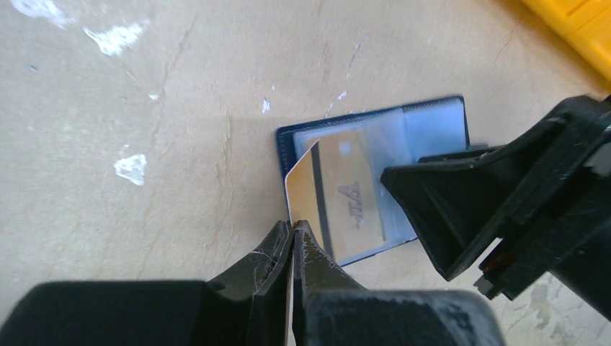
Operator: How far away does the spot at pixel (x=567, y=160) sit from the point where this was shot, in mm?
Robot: 107
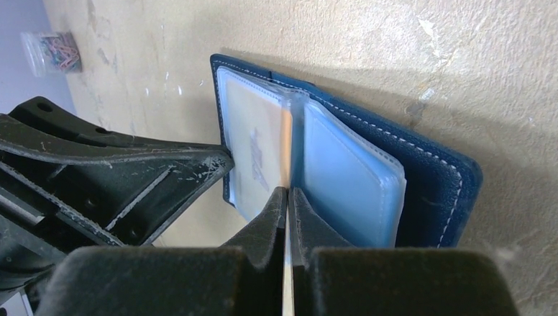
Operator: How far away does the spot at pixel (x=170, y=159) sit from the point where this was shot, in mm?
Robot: 178
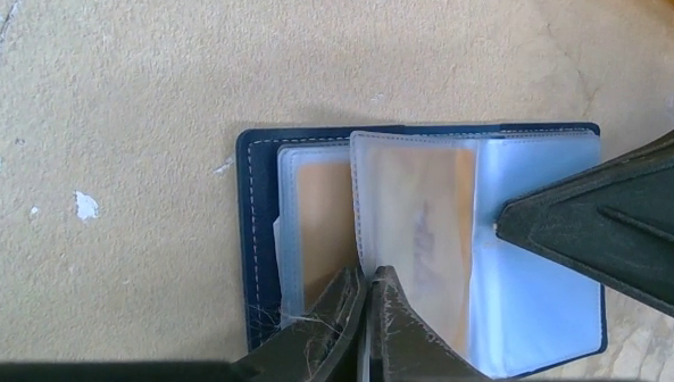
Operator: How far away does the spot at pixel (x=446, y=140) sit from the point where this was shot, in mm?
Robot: 169
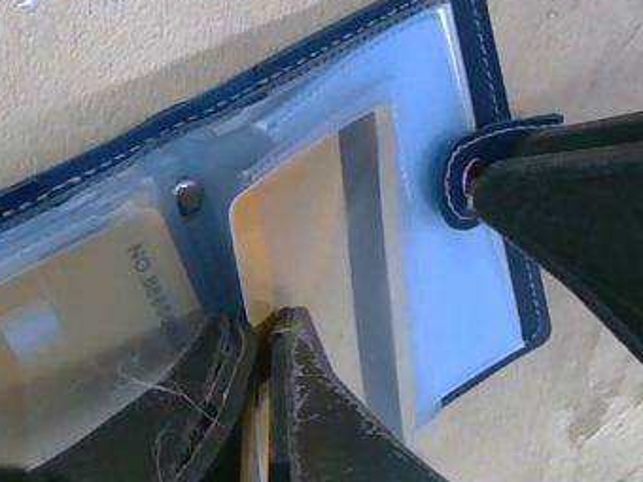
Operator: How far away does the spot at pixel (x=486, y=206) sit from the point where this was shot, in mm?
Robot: 173
